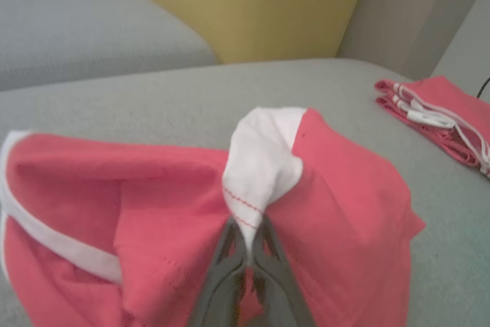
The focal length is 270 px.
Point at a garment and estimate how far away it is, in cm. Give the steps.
Position in the image: (117, 209)
Edge pixels: (0, 243), (409, 248)
Size in the image = √((409 - 0)² + (248 - 243)²) = 409 px
True size ≈ 19.7 cm
Depth = focal length · true size / size in the image = 270 · 19.7 / 409 = 13.0 cm
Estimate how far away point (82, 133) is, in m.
0.22
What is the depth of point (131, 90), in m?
0.28
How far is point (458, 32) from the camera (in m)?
0.70
